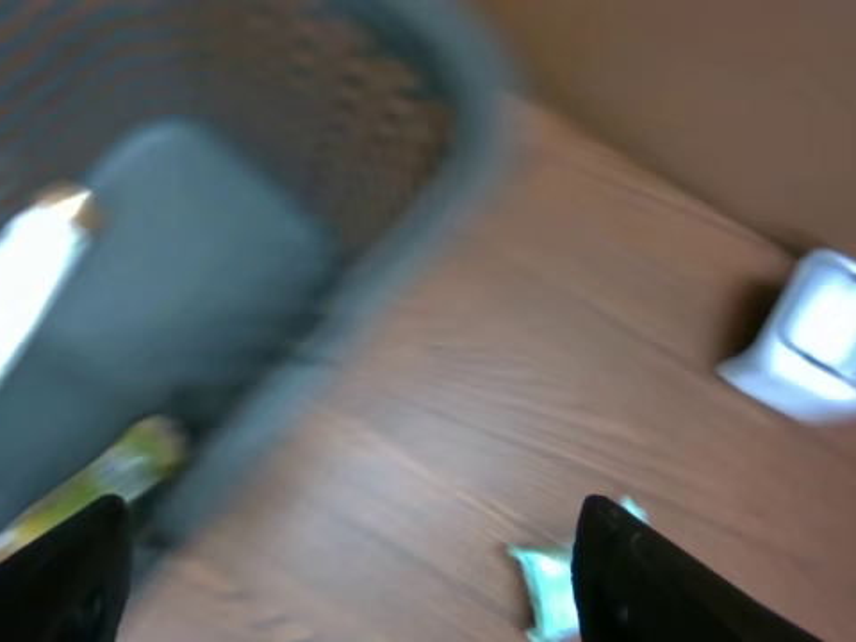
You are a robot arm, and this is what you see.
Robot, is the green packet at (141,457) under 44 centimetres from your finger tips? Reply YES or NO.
YES
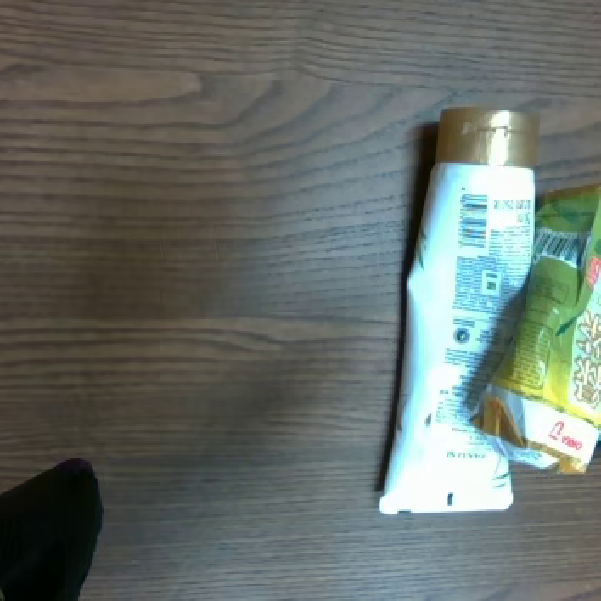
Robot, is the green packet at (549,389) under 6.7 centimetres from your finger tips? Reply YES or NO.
NO
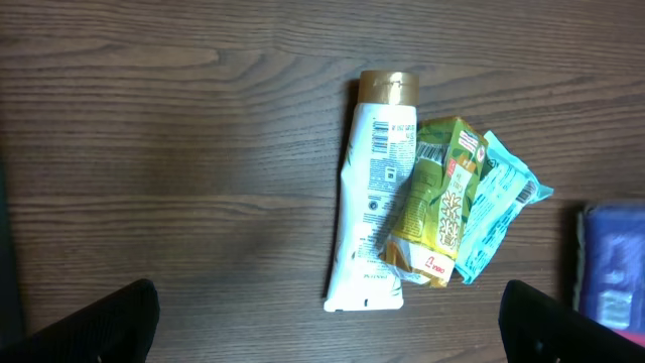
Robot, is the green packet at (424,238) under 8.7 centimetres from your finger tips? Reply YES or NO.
NO
